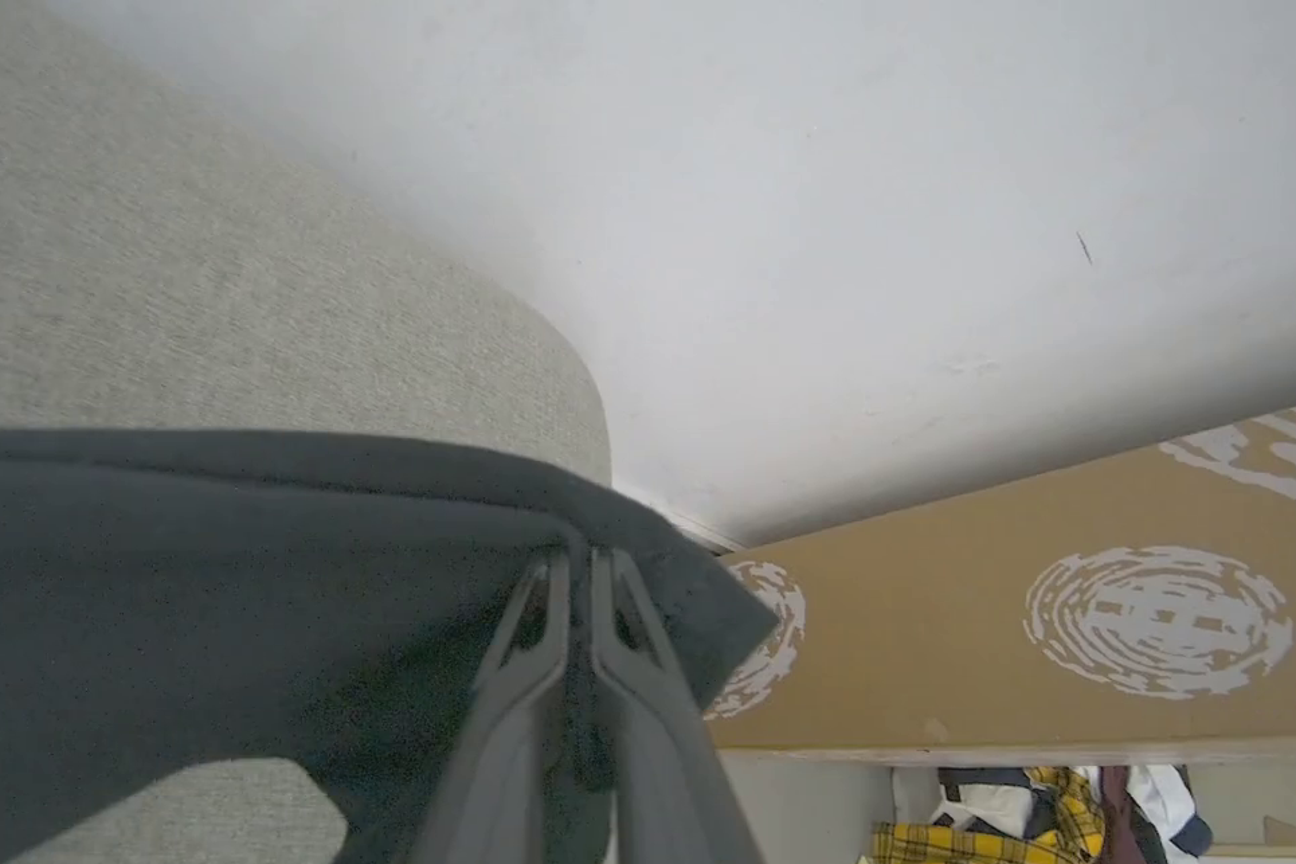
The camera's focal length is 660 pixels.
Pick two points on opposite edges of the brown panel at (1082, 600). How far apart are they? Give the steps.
True size ≈ 23.8 cm
Endpoints: (1067, 468), (1100, 756)
Size in pixels = √((1100 - 1067)² + (756 - 468)²) = 290 px
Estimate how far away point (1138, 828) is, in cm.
92.5
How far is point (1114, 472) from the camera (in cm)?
54.5
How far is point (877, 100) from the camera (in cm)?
34.8
